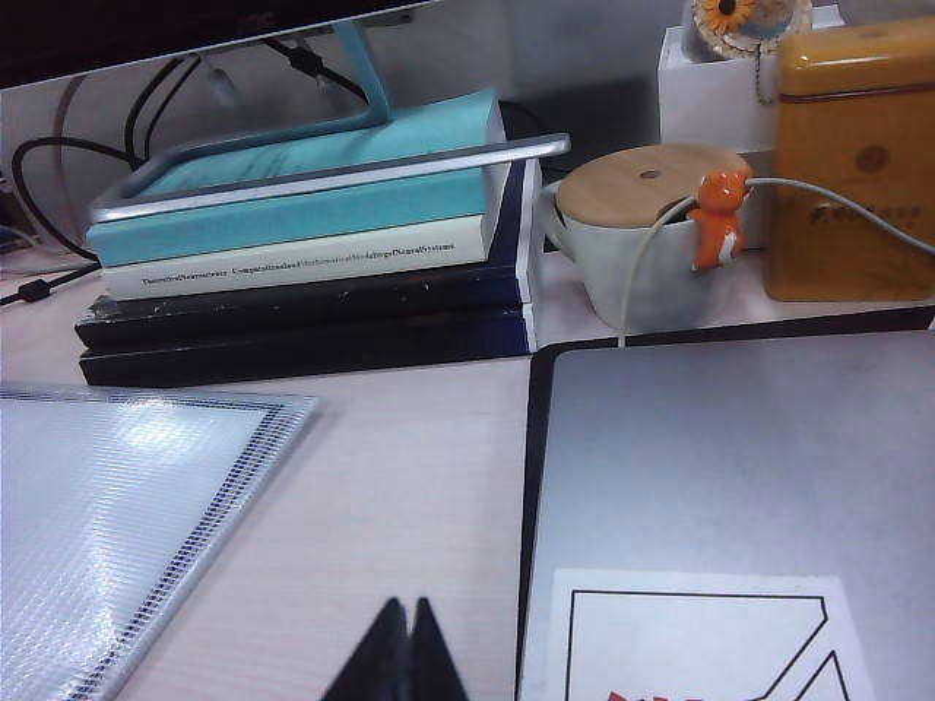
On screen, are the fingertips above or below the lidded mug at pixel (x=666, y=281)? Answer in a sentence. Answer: In the image, the fingertips are below the lidded mug at pixel (x=666, y=281).
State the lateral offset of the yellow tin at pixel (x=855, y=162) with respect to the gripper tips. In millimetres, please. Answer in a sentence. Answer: Lining my fingers up with the yellow tin at pixel (x=855, y=162) takes a sideways move of 190 mm right.
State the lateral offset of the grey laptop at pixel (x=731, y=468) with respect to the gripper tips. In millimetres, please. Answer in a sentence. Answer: Lining my fingers up with the grey laptop at pixel (x=731, y=468) takes a sideways move of 104 mm right.
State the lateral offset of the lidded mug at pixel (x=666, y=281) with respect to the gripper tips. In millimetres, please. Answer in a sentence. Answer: Lining my fingers up with the lidded mug at pixel (x=666, y=281) takes a sideways move of 104 mm right.
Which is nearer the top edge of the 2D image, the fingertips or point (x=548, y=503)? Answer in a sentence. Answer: Point (x=548, y=503) is nearer the top of the 2D image than the fingertips.
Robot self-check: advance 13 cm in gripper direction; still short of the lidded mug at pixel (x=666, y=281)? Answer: Yes
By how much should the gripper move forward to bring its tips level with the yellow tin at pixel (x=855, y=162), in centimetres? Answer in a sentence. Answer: Measured along the approach axis, the fingertips are short of the yellow tin at pixel (x=855, y=162) by 27.0 cm.
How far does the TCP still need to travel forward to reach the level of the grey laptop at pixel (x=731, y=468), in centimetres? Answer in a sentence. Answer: The grey laptop at pixel (x=731, y=468) lies ahead of the gripper tips, along the gripper axis, by 13.4 cm.
